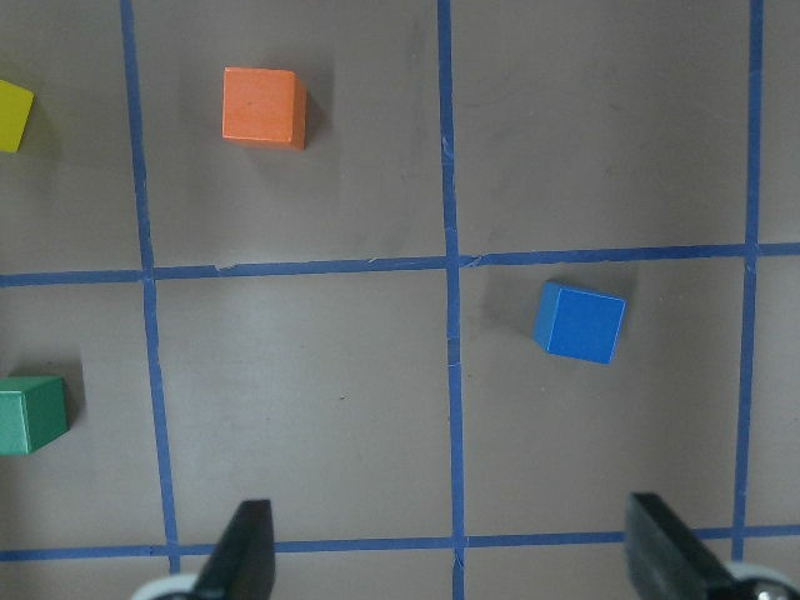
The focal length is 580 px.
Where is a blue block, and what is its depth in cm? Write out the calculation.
Location: (579, 321)
Endpoints: (538, 315), (619, 332)
Apparent size = sqrt((619 - 538)^2 + (332 - 315)^2) = 83 px
True size: about 6.1 cm
Distance from the camera = focal length * true size / apparent size = 580 * 6.1 / 83 = 42.6 cm
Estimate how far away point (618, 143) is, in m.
0.451
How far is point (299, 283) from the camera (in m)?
0.468
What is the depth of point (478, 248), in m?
0.463
